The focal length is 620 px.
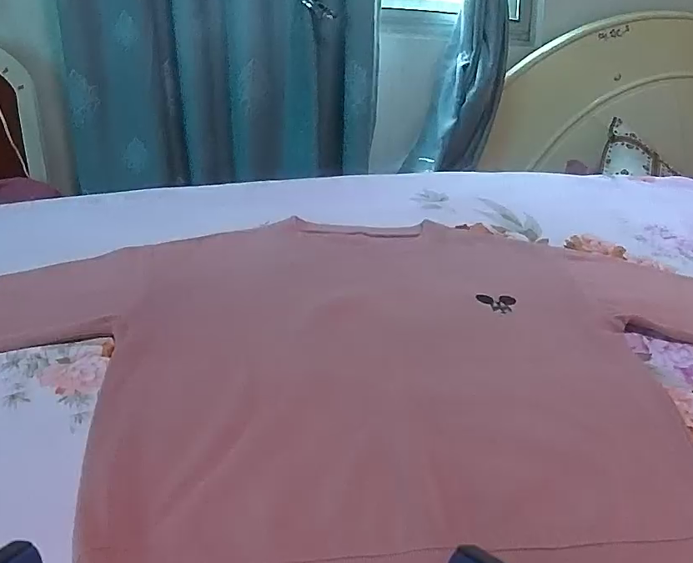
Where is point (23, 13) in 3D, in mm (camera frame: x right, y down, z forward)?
(-846, -796, 1461)

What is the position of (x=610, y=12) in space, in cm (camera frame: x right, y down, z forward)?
(83.5, -86.5, 169.3)

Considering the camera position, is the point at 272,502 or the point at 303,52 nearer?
the point at 272,502

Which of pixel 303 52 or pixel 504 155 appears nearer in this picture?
pixel 303 52

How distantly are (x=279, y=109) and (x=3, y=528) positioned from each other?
1461 millimetres

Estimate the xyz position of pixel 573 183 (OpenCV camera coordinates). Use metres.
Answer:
(0.393, -0.181, 1.023)

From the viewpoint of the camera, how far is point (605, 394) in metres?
0.516

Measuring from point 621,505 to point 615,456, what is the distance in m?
0.052

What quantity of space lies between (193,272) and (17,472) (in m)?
0.323

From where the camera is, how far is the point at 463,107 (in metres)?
1.663

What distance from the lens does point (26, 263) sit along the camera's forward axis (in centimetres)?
69.1

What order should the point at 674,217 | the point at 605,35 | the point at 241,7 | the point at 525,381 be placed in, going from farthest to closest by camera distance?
1. the point at 605,35
2. the point at 241,7
3. the point at 674,217
4. the point at 525,381

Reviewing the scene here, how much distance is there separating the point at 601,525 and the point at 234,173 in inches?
59.06

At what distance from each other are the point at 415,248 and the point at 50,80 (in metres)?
1.321

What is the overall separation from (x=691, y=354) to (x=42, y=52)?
65.94 inches

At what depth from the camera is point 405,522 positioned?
379 millimetres

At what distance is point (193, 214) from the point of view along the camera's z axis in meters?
0.821

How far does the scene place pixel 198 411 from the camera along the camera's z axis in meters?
0.460

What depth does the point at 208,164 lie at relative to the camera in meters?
1.682

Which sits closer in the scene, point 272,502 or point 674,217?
point 272,502

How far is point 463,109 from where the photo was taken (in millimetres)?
1664

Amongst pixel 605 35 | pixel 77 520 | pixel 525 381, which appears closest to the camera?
pixel 77 520

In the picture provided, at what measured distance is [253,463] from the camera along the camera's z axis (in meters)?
0.417
